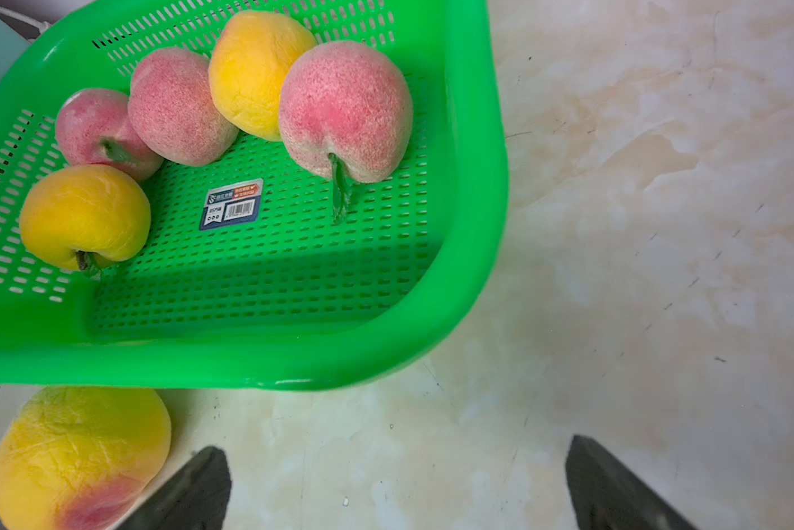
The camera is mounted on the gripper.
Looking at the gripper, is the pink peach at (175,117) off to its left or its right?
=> left
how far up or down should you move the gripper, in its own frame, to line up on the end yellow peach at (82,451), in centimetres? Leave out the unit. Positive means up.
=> -7.8
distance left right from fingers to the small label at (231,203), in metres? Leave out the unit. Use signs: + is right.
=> -0.132
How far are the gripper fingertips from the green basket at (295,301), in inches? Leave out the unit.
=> 6.5
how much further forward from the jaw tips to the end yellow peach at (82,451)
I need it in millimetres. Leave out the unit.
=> 62
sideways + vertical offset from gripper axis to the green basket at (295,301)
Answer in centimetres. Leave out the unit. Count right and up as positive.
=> (-6.8, -4.8)
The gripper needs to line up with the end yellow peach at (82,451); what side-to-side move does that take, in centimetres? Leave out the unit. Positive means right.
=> -15.8
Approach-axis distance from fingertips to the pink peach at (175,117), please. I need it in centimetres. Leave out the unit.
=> 21.1
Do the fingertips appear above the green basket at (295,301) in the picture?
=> no
